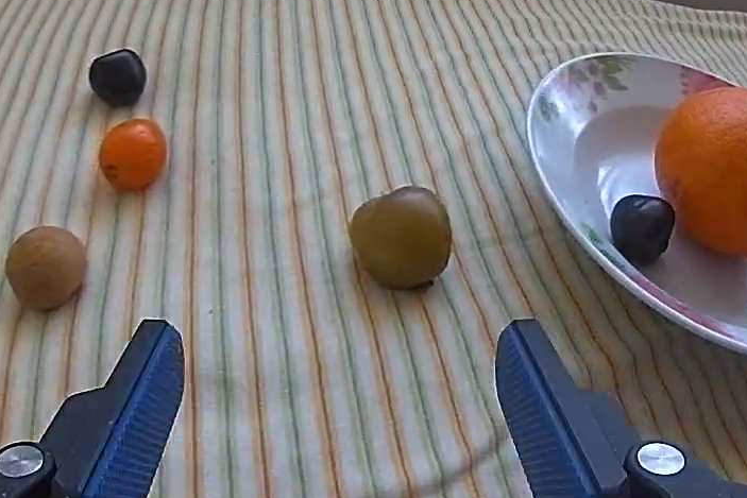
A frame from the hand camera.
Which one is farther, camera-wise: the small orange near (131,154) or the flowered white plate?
the flowered white plate
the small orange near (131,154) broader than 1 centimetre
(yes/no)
yes
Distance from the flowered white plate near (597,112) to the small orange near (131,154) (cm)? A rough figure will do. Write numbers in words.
nineteen centimetres
